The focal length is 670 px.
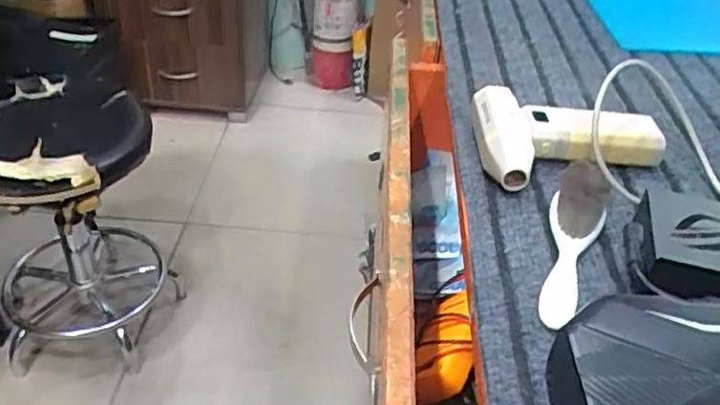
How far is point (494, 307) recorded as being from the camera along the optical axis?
1.283 ft

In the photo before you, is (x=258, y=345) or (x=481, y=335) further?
(x=258, y=345)

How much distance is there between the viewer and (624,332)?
0.317 meters

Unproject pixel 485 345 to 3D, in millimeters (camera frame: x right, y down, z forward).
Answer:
(70, 79, 368)

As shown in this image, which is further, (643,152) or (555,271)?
(643,152)

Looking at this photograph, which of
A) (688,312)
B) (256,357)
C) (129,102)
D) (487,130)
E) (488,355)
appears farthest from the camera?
(256,357)

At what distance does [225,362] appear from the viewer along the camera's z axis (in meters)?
1.337

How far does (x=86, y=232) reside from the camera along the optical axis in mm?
1377

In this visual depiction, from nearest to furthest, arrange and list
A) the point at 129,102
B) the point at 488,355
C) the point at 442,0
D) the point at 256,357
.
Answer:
the point at 488,355
the point at 442,0
the point at 129,102
the point at 256,357

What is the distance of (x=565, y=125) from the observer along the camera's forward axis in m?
0.509

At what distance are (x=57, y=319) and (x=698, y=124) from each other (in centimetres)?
122.9

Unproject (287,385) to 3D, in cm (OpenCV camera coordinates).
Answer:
(-14.0, 35.6, 129.6)

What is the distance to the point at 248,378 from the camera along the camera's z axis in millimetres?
1307

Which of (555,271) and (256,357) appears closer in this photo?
(555,271)

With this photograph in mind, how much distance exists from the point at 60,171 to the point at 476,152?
28.71 inches

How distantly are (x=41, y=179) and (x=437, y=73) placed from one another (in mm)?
649

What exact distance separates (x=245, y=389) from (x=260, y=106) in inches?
42.68

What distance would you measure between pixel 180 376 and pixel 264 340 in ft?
0.589

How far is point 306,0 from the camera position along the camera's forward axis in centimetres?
215.7

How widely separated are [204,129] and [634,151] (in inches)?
65.43

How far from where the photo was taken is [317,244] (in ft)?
5.284

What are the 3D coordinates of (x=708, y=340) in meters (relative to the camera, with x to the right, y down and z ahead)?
(0.165, 0.065, 0.315)

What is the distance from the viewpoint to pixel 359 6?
2.053m
